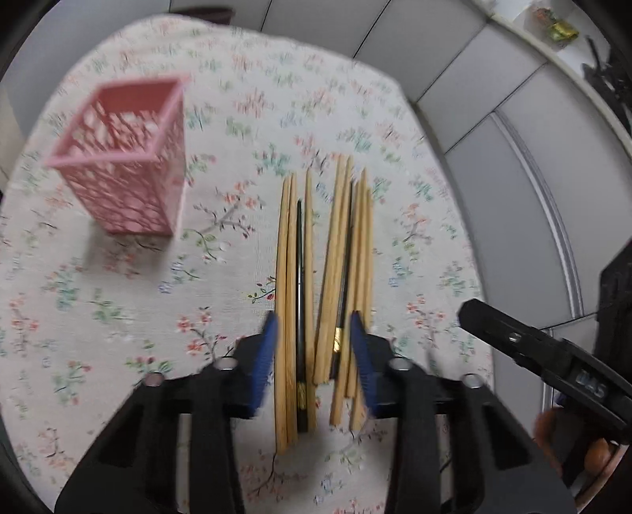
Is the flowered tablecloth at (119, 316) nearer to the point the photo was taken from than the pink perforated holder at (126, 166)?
No
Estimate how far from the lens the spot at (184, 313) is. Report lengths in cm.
About 15.7 cm
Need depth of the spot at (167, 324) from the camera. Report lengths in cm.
About 14.9 cm
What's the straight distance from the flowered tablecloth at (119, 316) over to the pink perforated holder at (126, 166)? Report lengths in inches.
About 4.6 in
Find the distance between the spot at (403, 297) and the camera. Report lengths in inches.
About 9.0 in
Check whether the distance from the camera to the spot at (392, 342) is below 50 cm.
Yes
